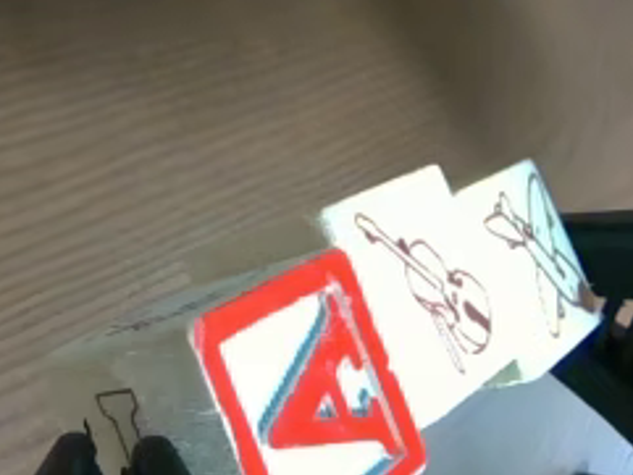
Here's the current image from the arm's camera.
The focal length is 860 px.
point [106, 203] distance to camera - 232 millimeters.
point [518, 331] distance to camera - 151 millimeters.
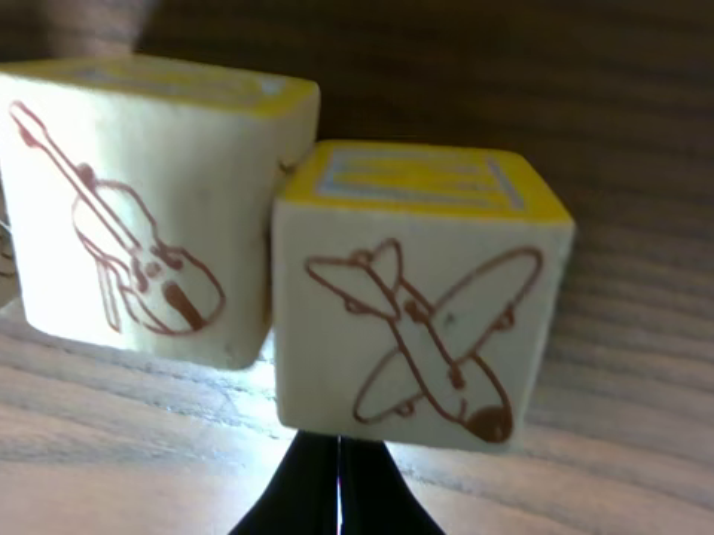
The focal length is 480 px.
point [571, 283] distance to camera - 80 millimeters.
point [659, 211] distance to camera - 74 millimeters.
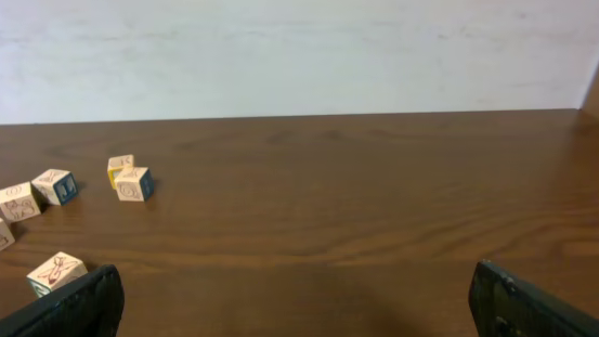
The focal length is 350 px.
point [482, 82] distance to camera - 599 millimeters.
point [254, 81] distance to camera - 567 millimeters.
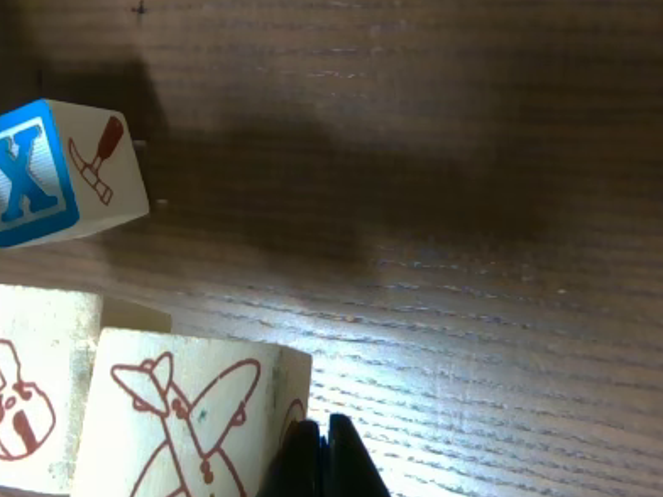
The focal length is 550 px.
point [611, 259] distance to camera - 126 millimeters.
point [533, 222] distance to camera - 129 millimeters.
